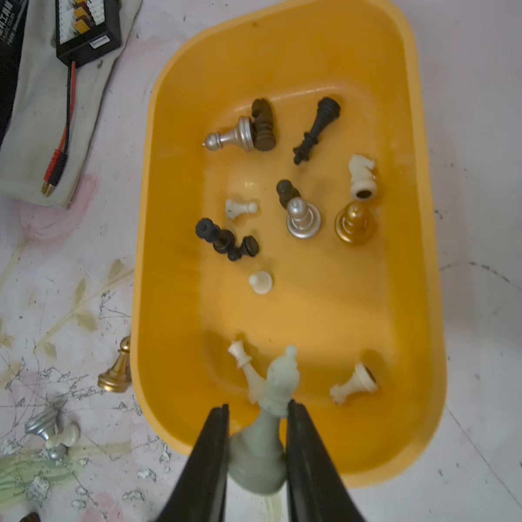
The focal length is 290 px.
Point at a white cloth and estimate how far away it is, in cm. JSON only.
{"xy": [38, 113], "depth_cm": 31.3}
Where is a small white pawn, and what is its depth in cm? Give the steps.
Pixel: (363, 383)
Opposite edges: (337, 404), (371, 372)
Apparent size = √((371 - 337)² + (404 - 372)²) = 47 px
Actual size ≈ 2.9 cm
Depth = focal length · actual size / apparent size = 290 · 2.9 / 47 = 17.9 cm
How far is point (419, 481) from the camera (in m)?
0.174
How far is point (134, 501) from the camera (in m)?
0.230
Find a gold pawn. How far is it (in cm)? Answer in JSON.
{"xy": [354, 220], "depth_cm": 17.4}
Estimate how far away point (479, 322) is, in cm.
17.6
